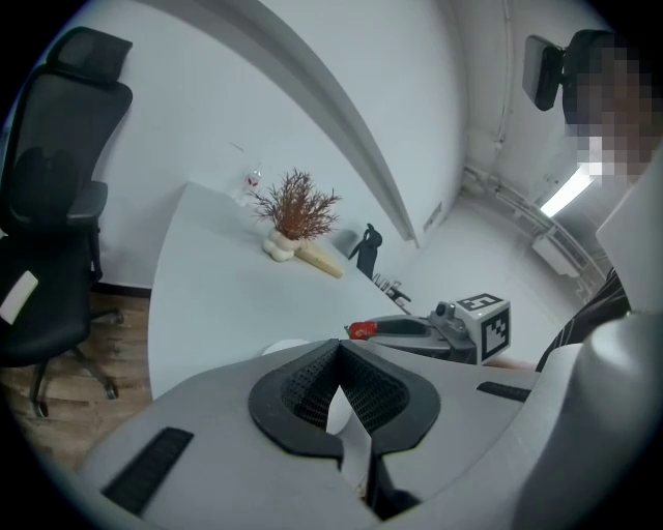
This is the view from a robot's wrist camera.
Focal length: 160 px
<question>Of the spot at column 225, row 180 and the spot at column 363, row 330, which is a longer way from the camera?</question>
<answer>The spot at column 225, row 180</answer>
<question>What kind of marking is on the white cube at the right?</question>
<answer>Black and white square marker patterns</answer>
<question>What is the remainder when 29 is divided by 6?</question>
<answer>The remainder is 5.</answer>
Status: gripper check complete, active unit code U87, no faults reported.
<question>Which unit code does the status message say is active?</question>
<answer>The active unit code is U87.</answer>
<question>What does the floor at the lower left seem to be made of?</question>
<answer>It seems to be made of wood or wood-look planks.</answer>
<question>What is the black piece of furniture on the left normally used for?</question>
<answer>Sitting on</answer>
